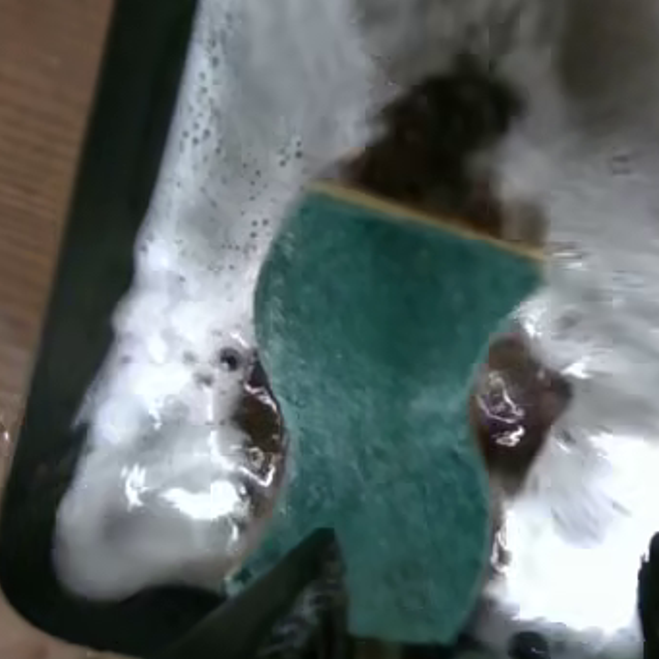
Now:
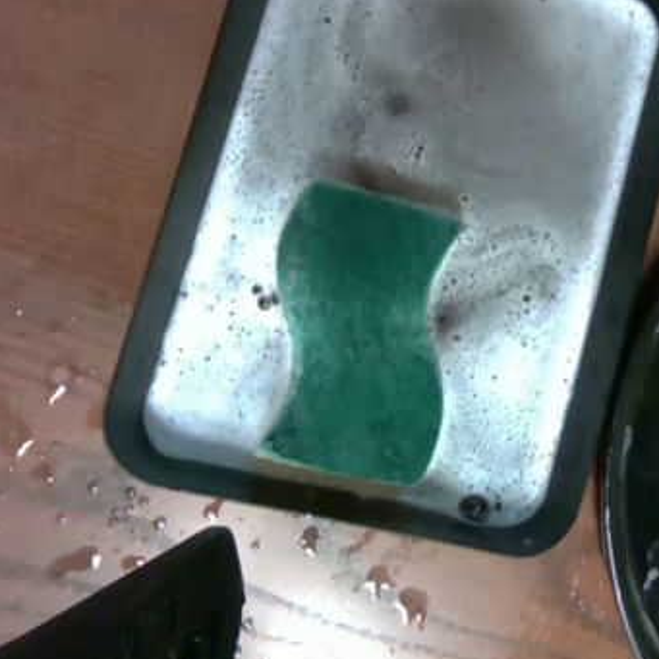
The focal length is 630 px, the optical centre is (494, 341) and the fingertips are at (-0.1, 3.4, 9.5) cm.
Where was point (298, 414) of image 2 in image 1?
[283, 540]
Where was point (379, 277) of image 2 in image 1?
[404, 353]
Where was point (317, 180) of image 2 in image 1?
[317, 185]
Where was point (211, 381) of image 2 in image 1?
[165, 477]
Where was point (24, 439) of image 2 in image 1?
out of view
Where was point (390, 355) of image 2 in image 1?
[413, 463]
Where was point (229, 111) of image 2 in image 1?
[177, 58]
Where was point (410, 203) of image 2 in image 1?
[463, 232]
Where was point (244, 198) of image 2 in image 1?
[214, 200]
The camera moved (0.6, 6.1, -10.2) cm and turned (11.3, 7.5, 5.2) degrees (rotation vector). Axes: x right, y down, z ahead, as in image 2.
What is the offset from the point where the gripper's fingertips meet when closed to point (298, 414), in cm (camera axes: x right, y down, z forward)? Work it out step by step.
Match in image 1: (283, 540)
Lens distortion: small
Without the rotation = (283, 540) rotated by (-11.3, -7.5, -5.2) degrees = (189, 730)
Disparity in y = 730 - 414 = 316 px
Pixels from centre = 730 - 341 = 389 px
Depth = (focal length * move down - pixels from centre * move ahead) / disparity = (630 * 6.1 - 389 * (-10.2)) / 316 = (3843 - (-3967.8)) / 316 = 7810.8 / 316 = 24.7 cm
Right of the camera = (x - centre x) * depth / focal length = (298 - 494) * 24.7 / 630 = -7.7 cm
Down from the camera = (y - centre y) * depth / focal length = (414 - 341) * 24.7 / 630 = 2.9 cm
From the fingertips = (right, down, depth) - fingertips = (-7.7, 2.9, 24.7) - (-0.1, 3.4, 9.5) = (-7.6, -0.5, 15.2) cm
Between the fingers? no
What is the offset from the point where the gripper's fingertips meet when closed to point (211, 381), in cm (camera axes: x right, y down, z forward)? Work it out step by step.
Match in image 1: (165, 477)
Lens distortion: small
Without the rotation = (165, 477) rotated by (-11.3, -7.5, -5.2) degrees = (44, 673)
Disparity in y = 673 - 381 = 292 px
Pixels from centre = 673 - 341 = 332 px
Depth = (focal length * move down - pixels from centre * move ahead) / disparity = (630 * 6.1 - 332 * (-10.2)) / 292 = (3843 - (-3386.4)) / 292 = 7229.4 / 292 = 24.8 cm
Right of the camera = (x - centre x) * depth / focal length = (211 - 494) * 24.8 / 630 = -11.1 cm
Down from the camera = (y - centre y) * depth / focal length = (381 - 341) * 24.8 / 630 = 1.6 cm
From the fingertips = (right, down, depth) - fingertips = (-11.1, 1.6, 24.8) - (-0.1, 3.4, 9.5) = (-11.0, -1.8, 15.3) cm
Between the fingers? no
